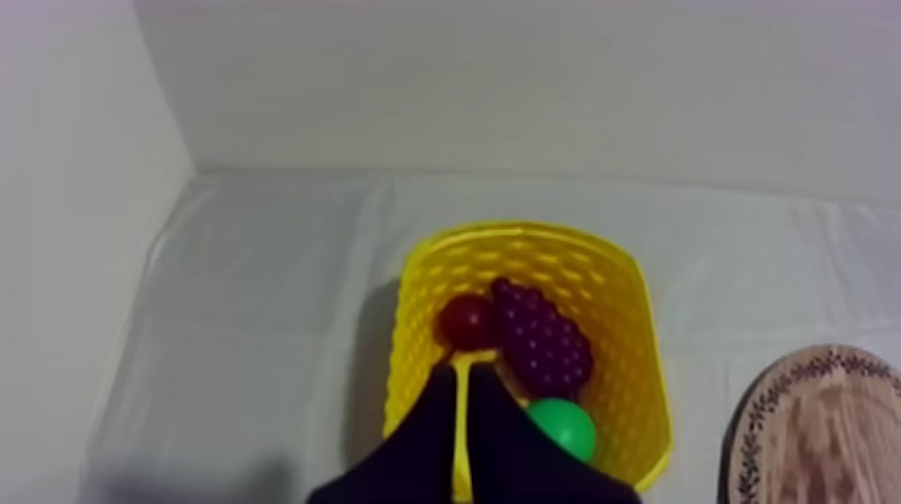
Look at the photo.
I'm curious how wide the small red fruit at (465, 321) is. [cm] That'd be about 5.2 cm.
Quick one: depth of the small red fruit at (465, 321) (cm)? Its depth is about 46.0 cm.
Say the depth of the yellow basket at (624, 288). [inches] It's about 16.2 in away.
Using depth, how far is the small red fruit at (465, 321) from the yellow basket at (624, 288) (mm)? I'd say 142 mm.
